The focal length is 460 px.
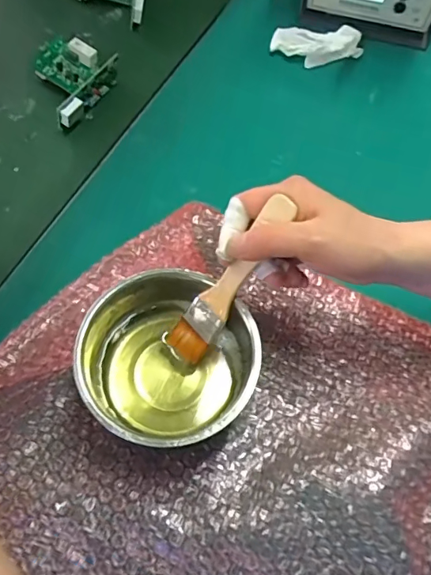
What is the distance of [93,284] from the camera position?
384mm

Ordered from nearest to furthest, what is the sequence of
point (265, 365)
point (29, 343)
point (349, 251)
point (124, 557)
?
1. point (349, 251)
2. point (124, 557)
3. point (29, 343)
4. point (265, 365)

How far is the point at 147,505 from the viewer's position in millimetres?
326

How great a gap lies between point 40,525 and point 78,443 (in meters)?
0.06

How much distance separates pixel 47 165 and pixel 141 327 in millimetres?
217

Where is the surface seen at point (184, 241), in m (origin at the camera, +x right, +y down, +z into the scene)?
(-0.027, -0.040, 0.406)

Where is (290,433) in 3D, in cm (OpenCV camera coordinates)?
(5.8, 11.3, 36.0)

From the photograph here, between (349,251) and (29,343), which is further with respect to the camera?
(29,343)

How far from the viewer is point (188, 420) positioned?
352 mm

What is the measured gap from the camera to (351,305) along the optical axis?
0.41m

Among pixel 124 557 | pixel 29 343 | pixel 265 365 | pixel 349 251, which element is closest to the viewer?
pixel 349 251

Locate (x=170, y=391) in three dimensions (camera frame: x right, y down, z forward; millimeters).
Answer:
(-35, 81, 361)

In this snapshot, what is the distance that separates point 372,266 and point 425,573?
0.705 ft

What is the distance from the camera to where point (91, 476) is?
33.8 cm

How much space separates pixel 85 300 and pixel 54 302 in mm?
24

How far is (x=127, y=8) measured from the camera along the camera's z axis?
578 millimetres

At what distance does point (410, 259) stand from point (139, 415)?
0.725 feet

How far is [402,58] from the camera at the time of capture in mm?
568

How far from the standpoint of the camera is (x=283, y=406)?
14.55 inches

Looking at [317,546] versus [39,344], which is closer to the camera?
[317,546]

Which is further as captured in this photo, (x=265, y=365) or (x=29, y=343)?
(x=265, y=365)

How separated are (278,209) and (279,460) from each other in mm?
184

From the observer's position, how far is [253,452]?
0.35 meters
